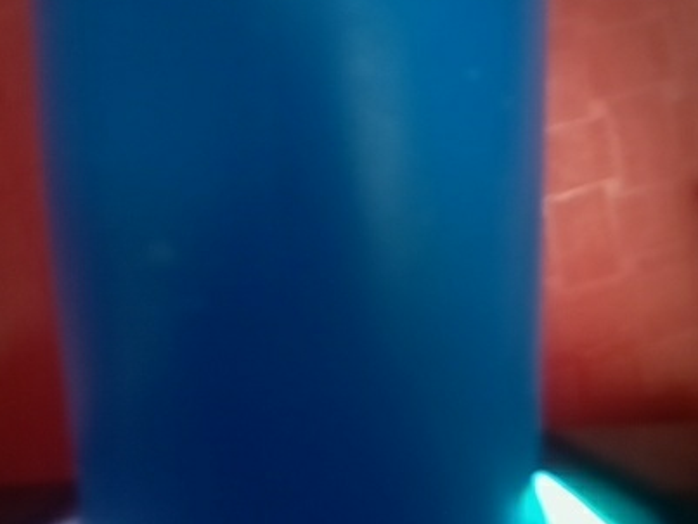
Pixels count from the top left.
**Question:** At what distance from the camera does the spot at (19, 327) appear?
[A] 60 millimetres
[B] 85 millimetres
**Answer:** A

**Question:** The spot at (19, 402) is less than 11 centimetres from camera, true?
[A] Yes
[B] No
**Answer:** A

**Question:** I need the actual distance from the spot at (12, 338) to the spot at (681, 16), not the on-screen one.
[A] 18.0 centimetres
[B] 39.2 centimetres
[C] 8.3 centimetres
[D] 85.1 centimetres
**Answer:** C

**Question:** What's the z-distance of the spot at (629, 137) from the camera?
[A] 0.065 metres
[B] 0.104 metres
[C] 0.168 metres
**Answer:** A

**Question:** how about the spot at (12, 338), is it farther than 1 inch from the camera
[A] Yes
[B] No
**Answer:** A

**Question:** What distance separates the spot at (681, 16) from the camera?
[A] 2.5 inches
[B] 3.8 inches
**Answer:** A

